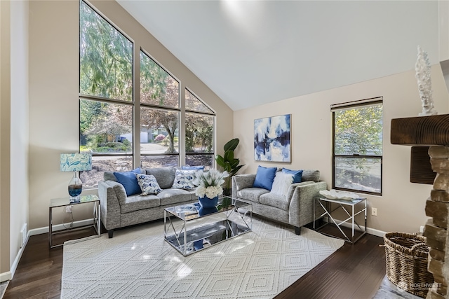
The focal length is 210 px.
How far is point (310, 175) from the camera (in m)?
3.623
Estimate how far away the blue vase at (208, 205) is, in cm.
293.8
